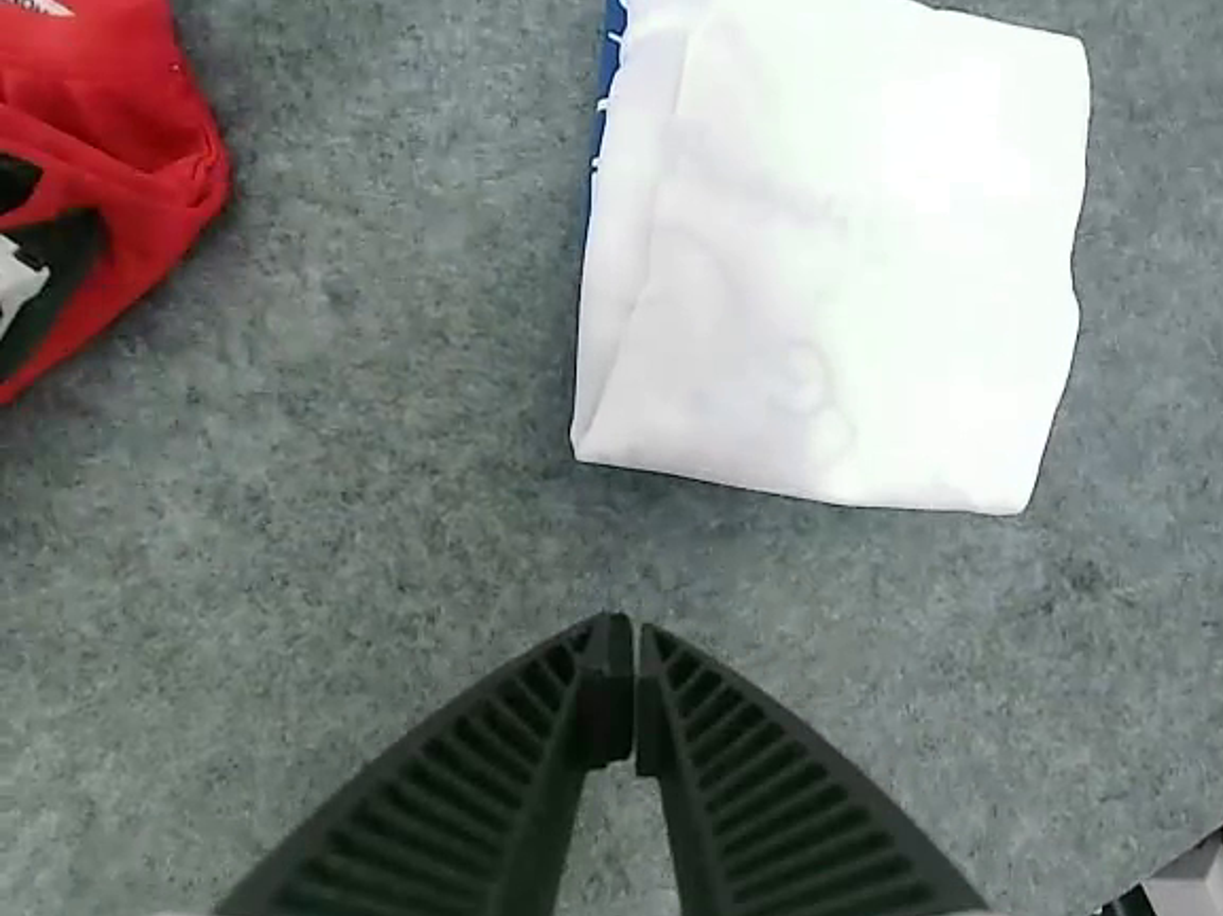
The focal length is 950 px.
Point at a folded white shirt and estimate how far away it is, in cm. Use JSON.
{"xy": [838, 257], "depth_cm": 28.1}
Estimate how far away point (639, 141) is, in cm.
27.9
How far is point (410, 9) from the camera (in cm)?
32.1
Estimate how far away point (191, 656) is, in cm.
27.8
